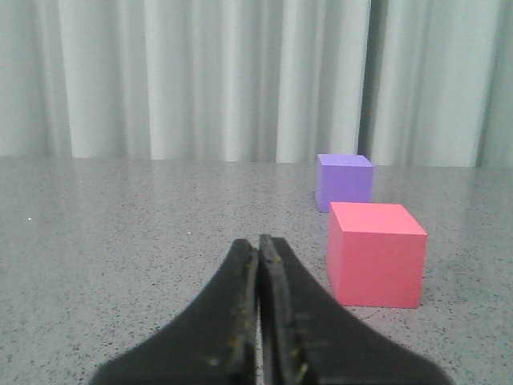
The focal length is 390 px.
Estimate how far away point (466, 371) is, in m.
0.235
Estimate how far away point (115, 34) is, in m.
0.699
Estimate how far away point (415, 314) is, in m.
0.289
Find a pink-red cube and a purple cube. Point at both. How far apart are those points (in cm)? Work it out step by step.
Pink-red cube: at (376, 253), depth ≈ 28.4 cm
Purple cube: at (344, 181), depth ≈ 47.1 cm
Gap in the image plane ≈ 5.1 cm
Depth gap = 47.1 - 28.4 = 18.7 cm
Total distance = sqrt(gap in the image plane^2 + depth gap^2) = sqrt(5.1^2 + 18.7^2) = 19.4 cm
